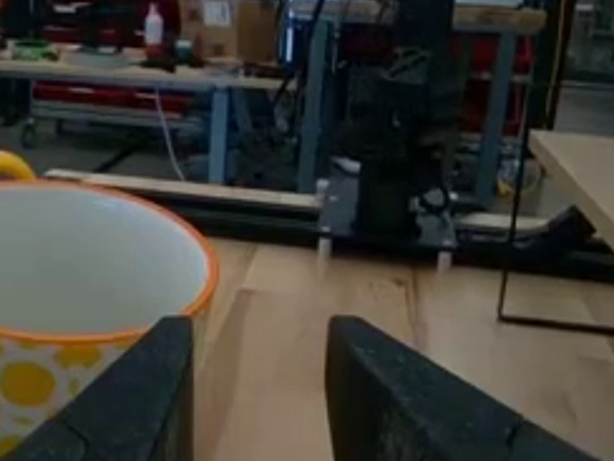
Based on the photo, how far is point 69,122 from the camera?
4.597 meters

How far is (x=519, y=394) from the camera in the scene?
0.552 m

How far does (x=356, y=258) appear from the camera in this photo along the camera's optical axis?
0.771m

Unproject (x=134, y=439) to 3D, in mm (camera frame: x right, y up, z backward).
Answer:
(-15, -18, -69)

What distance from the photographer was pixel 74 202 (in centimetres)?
23.6

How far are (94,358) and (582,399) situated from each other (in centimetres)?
45.2

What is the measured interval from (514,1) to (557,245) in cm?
216.0

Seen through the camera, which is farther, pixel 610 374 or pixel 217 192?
pixel 217 192

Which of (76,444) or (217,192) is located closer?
(76,444)

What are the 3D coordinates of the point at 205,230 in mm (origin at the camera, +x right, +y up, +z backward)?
(-102, 0, -799)

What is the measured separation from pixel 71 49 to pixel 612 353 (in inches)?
120.26

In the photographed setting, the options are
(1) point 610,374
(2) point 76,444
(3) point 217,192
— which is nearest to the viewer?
(2) point 76,444

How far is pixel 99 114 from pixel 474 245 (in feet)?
11.512

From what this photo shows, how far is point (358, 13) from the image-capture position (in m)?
2.474

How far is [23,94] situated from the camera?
411.0 cm

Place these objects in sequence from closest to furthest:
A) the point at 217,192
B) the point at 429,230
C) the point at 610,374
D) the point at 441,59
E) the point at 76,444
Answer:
1. the point at 76,444
2. the point at 610,374
3. the point at 441,59
4. the point at 429,230
5. the point at 217,192

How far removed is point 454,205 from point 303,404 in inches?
15.42

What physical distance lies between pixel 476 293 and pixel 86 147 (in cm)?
393.8

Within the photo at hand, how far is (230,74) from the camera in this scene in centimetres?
295.1

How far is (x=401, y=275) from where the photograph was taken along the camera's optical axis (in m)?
0.739

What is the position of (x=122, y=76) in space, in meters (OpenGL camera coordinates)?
(-0.692, 0.572, -2.971)

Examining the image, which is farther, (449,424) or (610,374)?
(610,374)

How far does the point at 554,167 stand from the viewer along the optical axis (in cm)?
54.3
